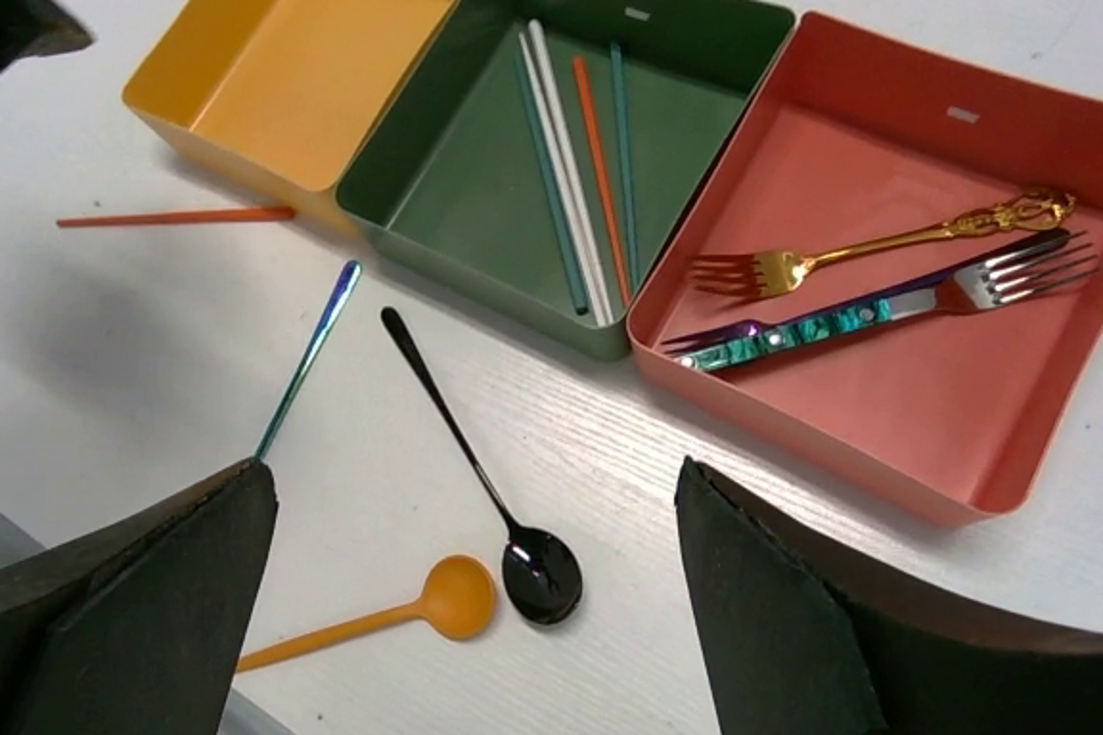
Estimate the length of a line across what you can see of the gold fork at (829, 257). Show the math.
Physical size ≈ 19.5 cm
Opposite edges: (693, 285), (1074, 208)
Size in pixels = √((1074 − 693)² + (285 − 208)²) = 389 px
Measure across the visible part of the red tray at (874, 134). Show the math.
Physical size ≈ 20.3 cm
Opposite edges: (803, 455), (992, 73)
Size in pixels = √((992 − 803)² + (455 − 73)²) = 426 px
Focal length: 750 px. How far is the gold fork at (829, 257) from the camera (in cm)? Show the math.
Distance from the camera = focal length × physical size ÷ size in pixels = 750 × 19.5 ÷ 389 = 37.6 cm
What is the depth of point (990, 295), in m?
0.375
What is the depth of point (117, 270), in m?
0.512
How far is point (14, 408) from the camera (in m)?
0.498
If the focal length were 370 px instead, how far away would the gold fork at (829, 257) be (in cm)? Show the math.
Distance from the camera = focal length × physical size ÷ size in pixels = 370 × 19.5 ÷ 389 = 18.5 cm
